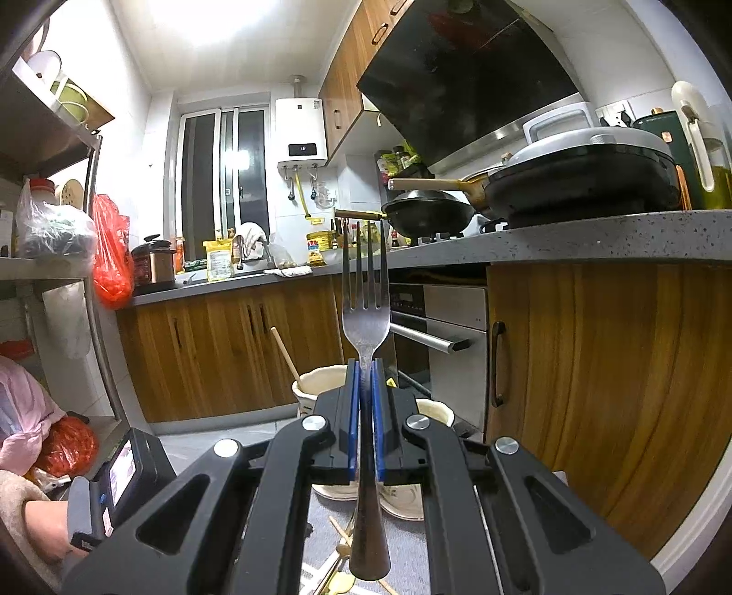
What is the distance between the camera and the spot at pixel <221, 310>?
Approximately 125.0 cm.
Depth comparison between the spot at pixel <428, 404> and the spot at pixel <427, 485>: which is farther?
The spot at pixel <428, 404>, by depth.
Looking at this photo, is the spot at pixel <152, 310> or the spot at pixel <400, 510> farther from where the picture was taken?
That's the spot at pixel <152, 310>.
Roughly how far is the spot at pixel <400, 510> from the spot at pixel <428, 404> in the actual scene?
Close to 11.8 cm.
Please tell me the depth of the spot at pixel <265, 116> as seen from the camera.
Looks like 185.0 cm.
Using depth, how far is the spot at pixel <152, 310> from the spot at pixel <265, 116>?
It comes to 174.2 cm.
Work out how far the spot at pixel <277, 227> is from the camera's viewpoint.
Roughly 181.8 cm from the viewpoint.
